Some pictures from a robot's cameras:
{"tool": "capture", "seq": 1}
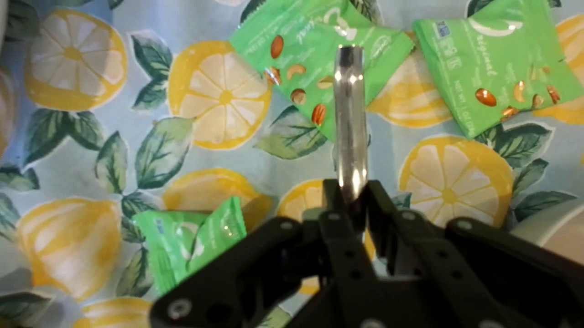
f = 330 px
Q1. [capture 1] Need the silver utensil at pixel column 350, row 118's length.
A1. Approximately 75mm.

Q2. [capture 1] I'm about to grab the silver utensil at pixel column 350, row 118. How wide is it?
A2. 15mm wide.

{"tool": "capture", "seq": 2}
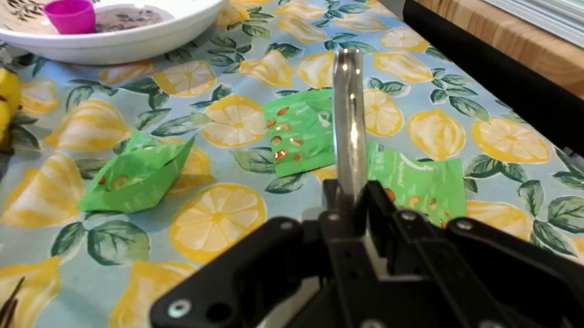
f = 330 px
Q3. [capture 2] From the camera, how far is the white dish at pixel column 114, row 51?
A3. About 369mm.

